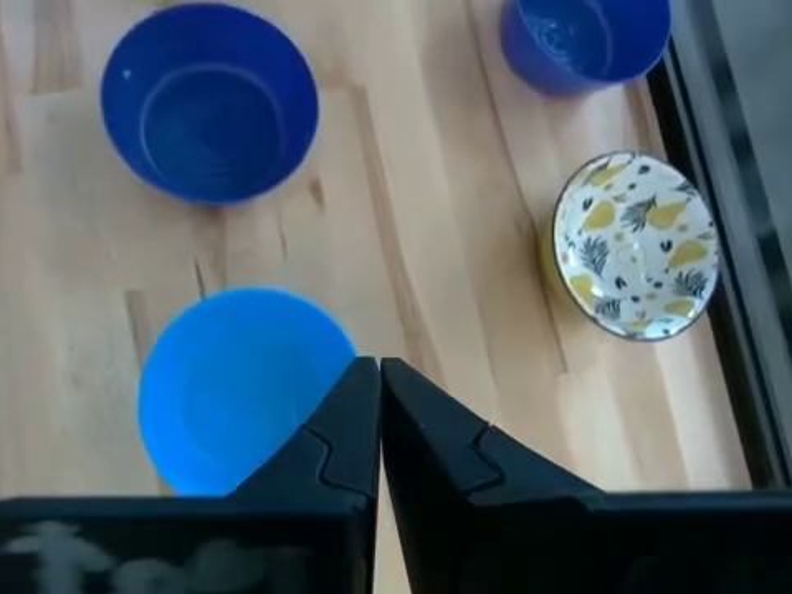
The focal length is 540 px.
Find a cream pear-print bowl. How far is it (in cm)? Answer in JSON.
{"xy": [634, 255], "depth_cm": 37.9}
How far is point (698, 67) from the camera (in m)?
1.515
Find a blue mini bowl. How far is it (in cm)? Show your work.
Pixel: (582, 47)
Edges: (503, 47), (665, 47)
Apparent span = 665 - 503 = 162 px
Real span ≈ 11.0 cm
Depth = focal length · real span / apparent span = 540 · 11.0 / 162 = 36.7 cm
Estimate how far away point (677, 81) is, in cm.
40.3
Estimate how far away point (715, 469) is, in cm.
38.8
